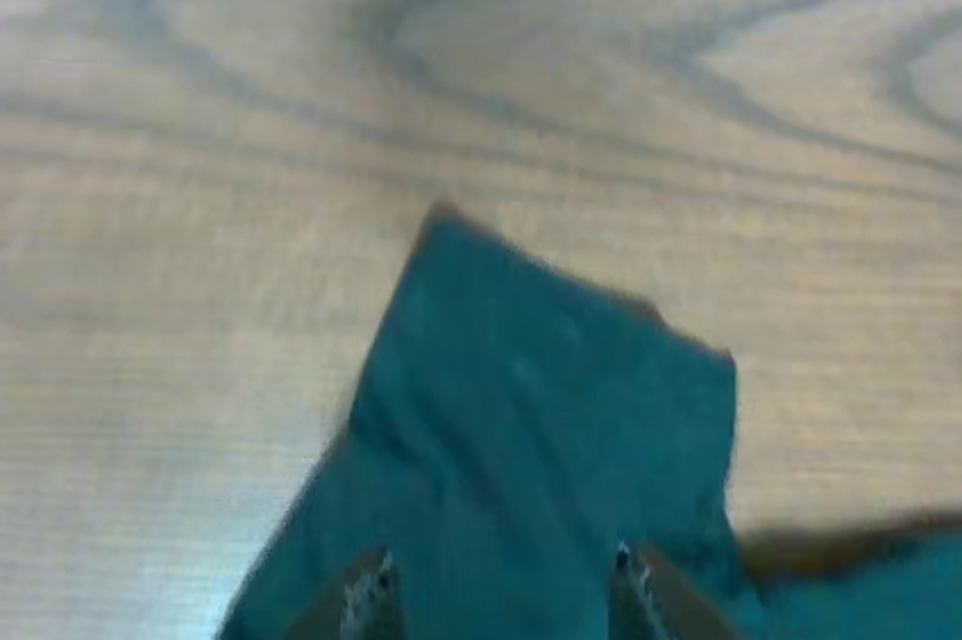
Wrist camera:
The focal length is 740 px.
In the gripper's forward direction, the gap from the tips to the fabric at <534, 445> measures 14.5 centimetres.
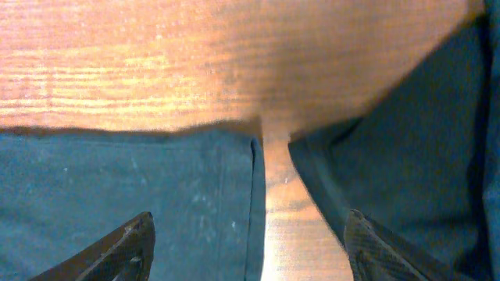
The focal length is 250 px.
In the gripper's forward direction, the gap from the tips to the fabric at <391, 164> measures 7.7 centimetres.
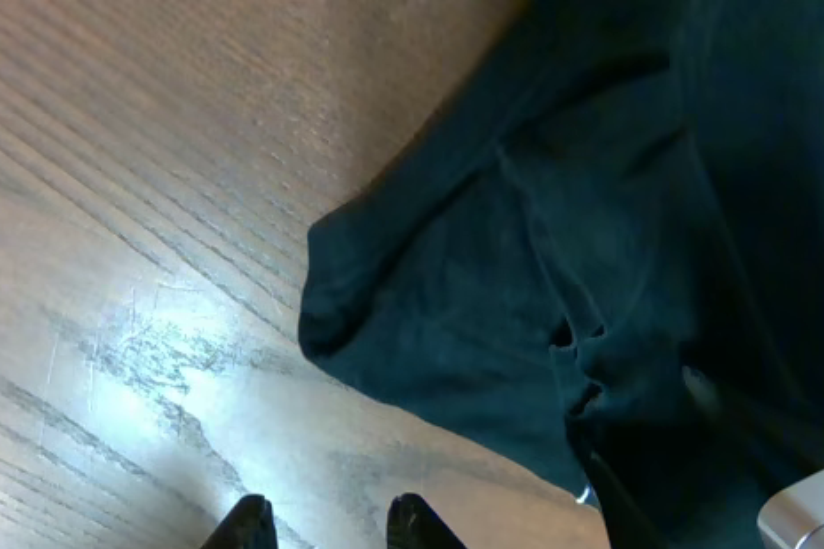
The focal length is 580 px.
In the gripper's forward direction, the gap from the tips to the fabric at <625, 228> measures 12.2 centimetres.
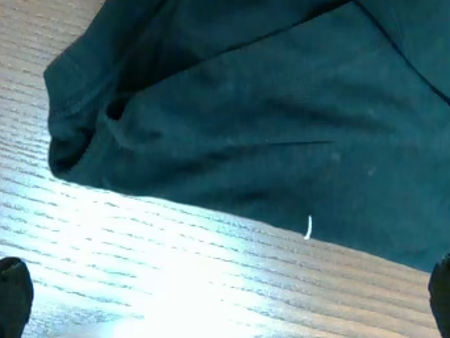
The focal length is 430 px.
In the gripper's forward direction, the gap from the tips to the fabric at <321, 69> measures 12.7 centimetres.
